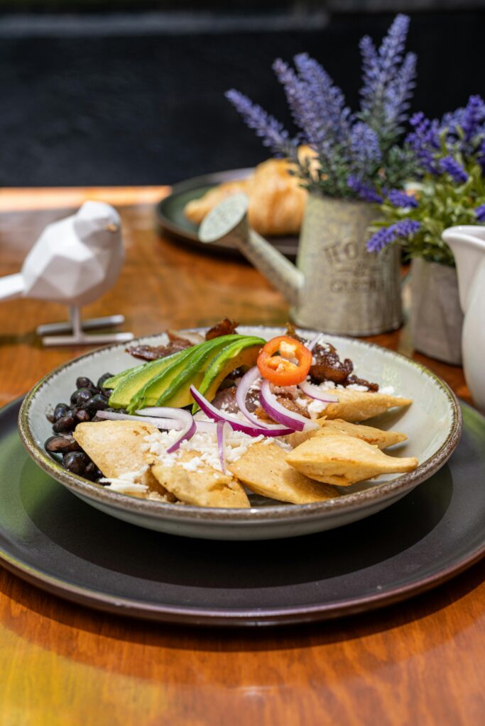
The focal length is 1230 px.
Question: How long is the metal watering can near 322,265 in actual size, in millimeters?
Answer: 159 millimeters

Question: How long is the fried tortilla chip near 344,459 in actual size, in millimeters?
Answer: 64 millimeters

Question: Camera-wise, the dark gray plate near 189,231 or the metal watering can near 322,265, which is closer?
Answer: the metal watering can

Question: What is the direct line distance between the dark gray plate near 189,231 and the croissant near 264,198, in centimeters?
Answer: 7.8 centimeters

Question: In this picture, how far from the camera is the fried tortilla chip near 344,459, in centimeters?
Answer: 59.8 centimeters

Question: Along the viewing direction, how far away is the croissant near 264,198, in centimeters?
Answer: 114.3 centimeters

